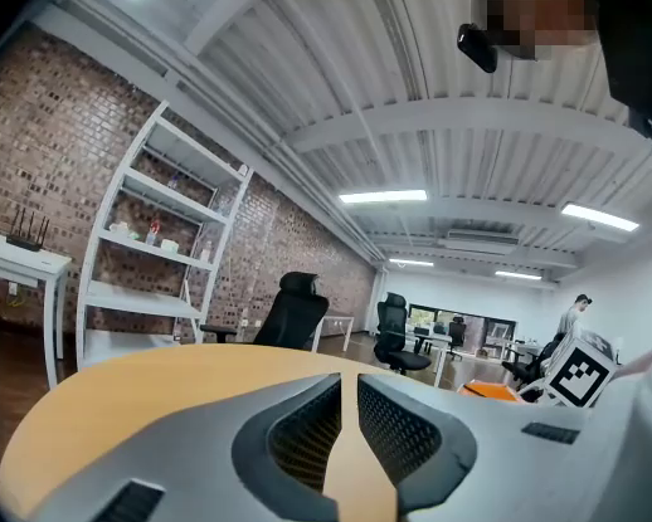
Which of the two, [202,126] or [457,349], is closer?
[202,126]

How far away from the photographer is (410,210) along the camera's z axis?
2.932 metres

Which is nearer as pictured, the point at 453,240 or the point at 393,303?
the point at 393,303

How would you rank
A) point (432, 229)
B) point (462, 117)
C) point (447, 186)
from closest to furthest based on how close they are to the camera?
point (462, 117) → point (447, 186) → point (432, 229)

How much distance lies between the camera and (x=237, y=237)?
2.295m

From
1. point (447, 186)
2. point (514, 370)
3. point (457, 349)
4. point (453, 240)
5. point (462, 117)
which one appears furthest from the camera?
point (457, 349)

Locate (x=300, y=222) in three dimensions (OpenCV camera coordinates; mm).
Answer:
(-433, -650, 3178)

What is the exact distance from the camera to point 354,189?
10.592 feet

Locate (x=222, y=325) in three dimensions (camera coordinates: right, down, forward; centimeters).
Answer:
(-128.8, 76.4, 216.3)

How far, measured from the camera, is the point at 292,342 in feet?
3.363

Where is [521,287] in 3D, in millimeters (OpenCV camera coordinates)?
(5328, 645, 3633)

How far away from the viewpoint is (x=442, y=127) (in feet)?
4.357

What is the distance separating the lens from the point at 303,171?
247.2 centimetres

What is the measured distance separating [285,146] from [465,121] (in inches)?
72.84

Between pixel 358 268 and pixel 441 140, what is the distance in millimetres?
3807

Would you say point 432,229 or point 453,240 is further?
point 432,229

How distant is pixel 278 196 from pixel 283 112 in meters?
1.140

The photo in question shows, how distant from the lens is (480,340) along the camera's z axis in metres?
4.275

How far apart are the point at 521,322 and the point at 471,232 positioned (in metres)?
3.387

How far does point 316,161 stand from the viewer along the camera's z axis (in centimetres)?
280.0

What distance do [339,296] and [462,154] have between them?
3.643 metres

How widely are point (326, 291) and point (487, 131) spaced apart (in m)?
3.677

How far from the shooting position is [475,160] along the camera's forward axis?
68.97 inches
